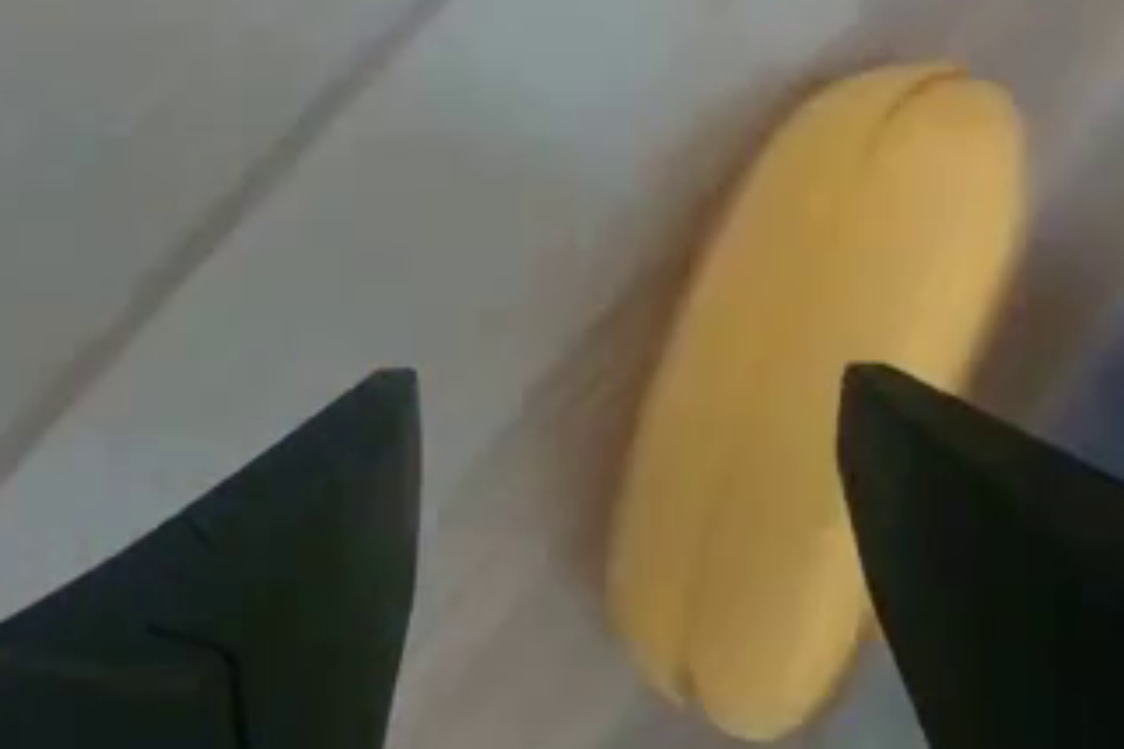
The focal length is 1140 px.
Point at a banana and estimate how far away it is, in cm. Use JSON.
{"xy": [852, 271], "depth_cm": 13.1}
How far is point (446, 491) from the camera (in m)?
0.149
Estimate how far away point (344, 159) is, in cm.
13.9
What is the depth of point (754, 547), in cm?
13.0
